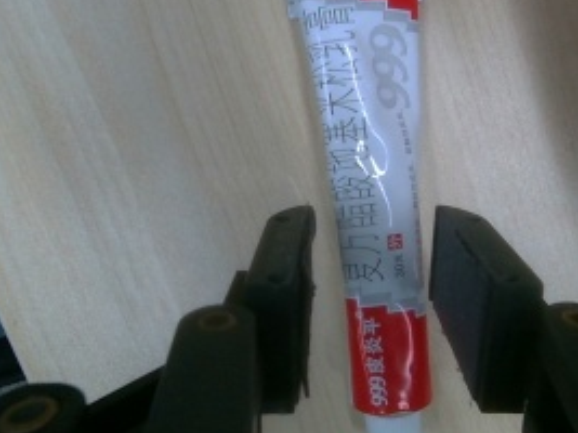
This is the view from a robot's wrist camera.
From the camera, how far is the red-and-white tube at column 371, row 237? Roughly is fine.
I'd say 110 millimetres.
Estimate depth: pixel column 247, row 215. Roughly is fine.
Roughly 132 millimetres.
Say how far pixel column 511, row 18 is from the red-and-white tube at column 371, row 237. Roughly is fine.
Looks like 68 millimetres.
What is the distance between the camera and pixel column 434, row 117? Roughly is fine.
Its depth is about 122 millimetres.
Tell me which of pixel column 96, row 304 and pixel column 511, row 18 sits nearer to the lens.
Pretty sure it's pixel column 511, row 18.
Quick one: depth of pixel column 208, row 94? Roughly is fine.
That's 128 millimetres.
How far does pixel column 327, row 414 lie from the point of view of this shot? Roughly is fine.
138 millimetres from the camera.
